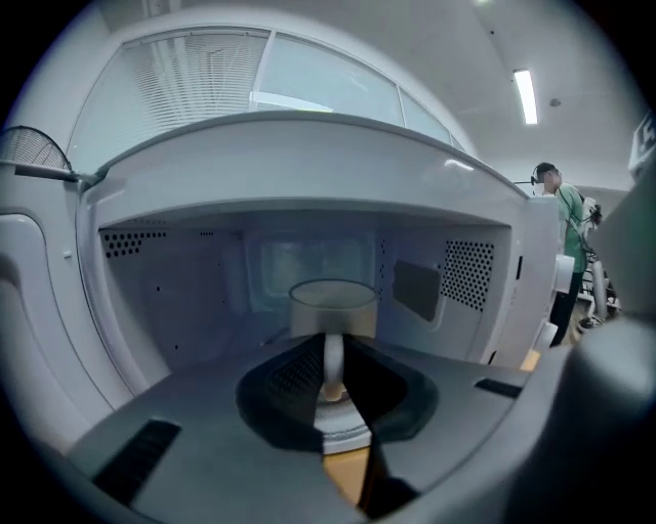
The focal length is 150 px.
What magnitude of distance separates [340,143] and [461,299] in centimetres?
18.4

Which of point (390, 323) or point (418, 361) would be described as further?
point (390, 323)

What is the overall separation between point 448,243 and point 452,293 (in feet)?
0.195

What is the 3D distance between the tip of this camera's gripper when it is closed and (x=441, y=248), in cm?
15.9

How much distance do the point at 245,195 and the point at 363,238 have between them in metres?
0.308

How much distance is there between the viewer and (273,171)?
0.047 meters

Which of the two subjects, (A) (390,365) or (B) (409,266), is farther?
(B) (409,266)

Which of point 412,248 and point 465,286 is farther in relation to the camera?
point 412,248

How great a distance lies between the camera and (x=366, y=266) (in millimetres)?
348

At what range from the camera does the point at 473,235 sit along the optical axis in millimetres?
122

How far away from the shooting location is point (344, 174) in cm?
5.1

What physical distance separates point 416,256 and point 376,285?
5.65 inches

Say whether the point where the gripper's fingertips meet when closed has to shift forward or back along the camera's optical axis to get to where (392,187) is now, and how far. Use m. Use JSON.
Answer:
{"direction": "back", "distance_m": 0.054}

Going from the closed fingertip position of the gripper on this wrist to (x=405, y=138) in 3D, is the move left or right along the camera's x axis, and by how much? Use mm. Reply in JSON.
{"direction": "right", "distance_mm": 24}

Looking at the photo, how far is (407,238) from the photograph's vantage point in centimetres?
23.8

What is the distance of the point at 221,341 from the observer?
0.583 feet

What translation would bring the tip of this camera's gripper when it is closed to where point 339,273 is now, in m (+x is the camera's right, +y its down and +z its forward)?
(0.014, -0.027, 0.233)

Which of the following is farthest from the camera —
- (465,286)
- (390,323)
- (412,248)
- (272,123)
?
(390,323)

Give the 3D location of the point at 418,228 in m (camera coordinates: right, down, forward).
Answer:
(0.132, -0.050, 0.209)

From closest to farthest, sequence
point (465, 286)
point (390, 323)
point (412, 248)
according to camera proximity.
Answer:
point (465, 286) < point (412, 248) < point (390, 323)

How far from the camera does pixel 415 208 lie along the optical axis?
0.065 metres

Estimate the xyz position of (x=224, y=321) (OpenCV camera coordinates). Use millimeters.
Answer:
(-159, 92, 200)

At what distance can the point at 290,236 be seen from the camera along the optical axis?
1.023ft

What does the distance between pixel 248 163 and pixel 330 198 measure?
0.032 metres

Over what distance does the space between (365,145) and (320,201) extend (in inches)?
1.10

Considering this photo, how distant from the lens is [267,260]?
0.314 m

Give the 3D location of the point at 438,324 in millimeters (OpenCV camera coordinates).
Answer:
(139, 81, 166)
